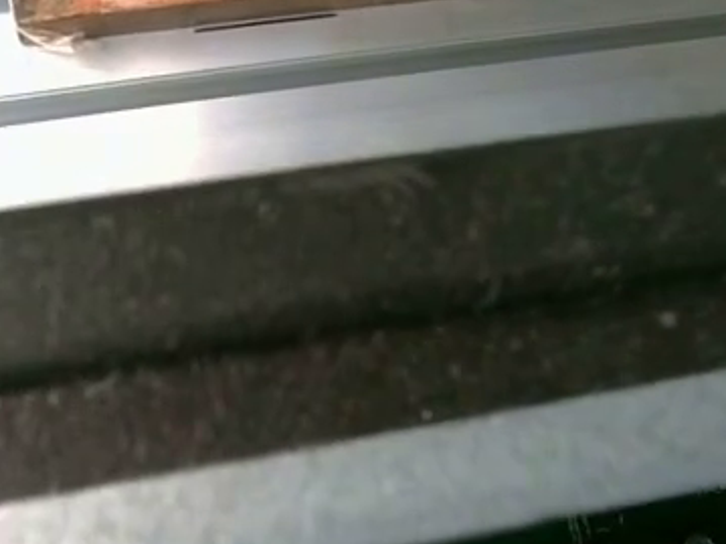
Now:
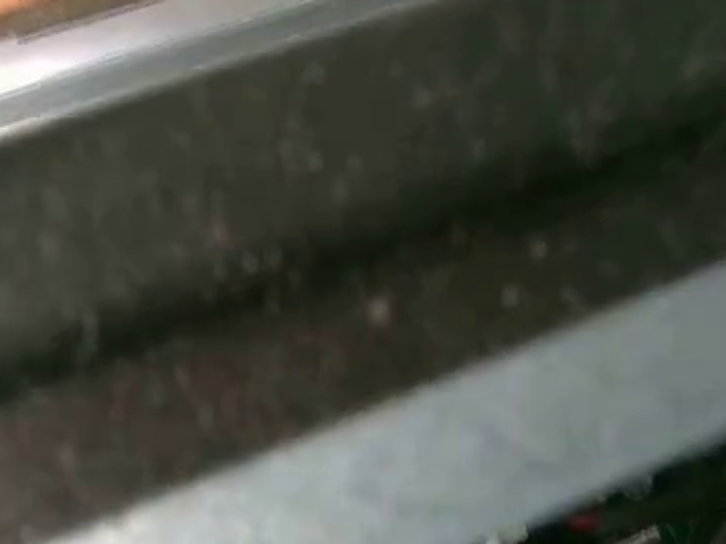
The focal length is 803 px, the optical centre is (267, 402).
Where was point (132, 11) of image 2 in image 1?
[305, 21]
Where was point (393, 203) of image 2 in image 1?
[696, 257]
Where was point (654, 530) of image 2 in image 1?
out of view
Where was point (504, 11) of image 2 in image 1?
out of view
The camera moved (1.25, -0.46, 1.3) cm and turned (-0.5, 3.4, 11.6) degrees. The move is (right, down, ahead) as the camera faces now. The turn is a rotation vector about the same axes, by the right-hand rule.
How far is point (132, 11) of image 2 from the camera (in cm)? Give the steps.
Same point in image 1: (305, 21)
Lens distortion: small
Corrected for the turn = (305, 21) rotated by (0.5, -3.4, -11.6) degrees = (179, 17)
Parallax in x = 179 − 132 = 47 px
Pixels from centre = 179 − 267 = -88 px
Depth = (focal length × move right − pixels from centre × move ahead) ÷ parallax = (803 × 1.25 − (-88) × 1.3) ÷ 47 = (1003.75 − (-114.4)) ÷ 47 = 1118.15 ÷ 47 = 23.8 cm
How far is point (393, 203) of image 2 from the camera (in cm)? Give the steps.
Same point in image 1: (696, 257)
Lens distortion: small
Corrected for the turn = (696, 257) rotated by (0.5, -3.4, -11.6) degrees = (601, 177)
Parallax in x = 601 − 393 = 208 px
Pixels from centre = 601 − 267 = 334 px
Depth = (focal length × move right − pixels from centre × move ahead) ÷ parallax = (803 × 1.25 − 334 × 1.3) ÷ 208 = (1003.75 − 434.2) ÷ 208 = 569.55 ÷ 208 = 2.7 cm
